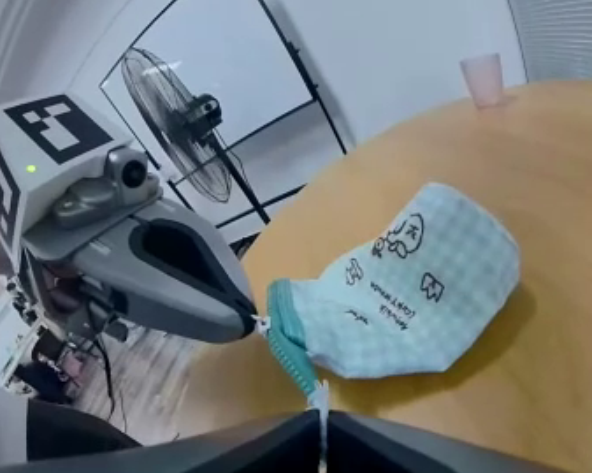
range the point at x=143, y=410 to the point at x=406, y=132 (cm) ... 228
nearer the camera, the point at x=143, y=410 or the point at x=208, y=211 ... point at x=143, y=410
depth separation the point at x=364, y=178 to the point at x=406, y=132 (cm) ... 10
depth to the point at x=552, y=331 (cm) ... 11
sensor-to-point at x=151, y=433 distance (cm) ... 137
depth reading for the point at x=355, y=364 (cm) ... 15
